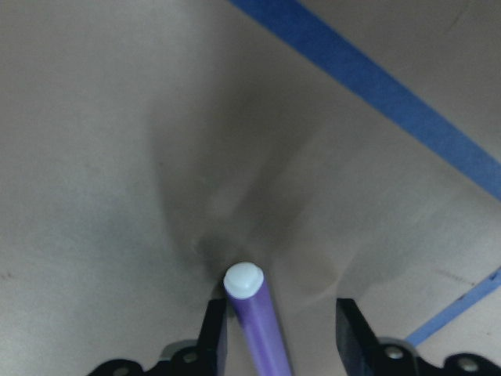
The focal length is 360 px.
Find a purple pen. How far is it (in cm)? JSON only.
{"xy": [246, 285], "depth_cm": 13.3}
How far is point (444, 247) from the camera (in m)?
0.146
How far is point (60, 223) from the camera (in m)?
0.126
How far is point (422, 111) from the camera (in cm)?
11.3
